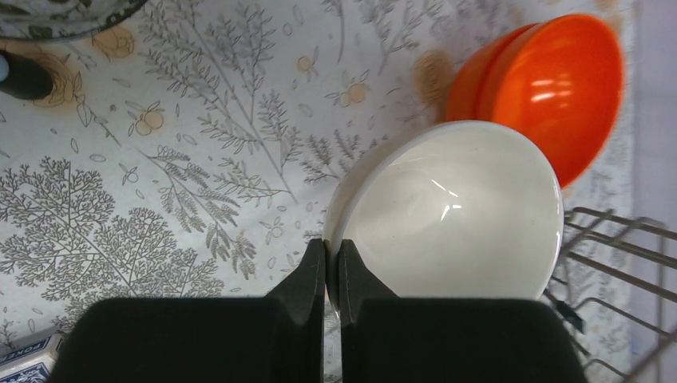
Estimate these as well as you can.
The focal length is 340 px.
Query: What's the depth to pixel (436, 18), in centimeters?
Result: 25.0 centimeters
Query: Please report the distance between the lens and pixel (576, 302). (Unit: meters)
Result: 0.433 meters
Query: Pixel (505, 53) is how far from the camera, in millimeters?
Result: 198 millimeters
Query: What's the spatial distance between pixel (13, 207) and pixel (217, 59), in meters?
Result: 0.137 meters
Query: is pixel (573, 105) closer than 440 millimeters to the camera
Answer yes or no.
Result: yes
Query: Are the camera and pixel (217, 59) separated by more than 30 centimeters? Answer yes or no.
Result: no
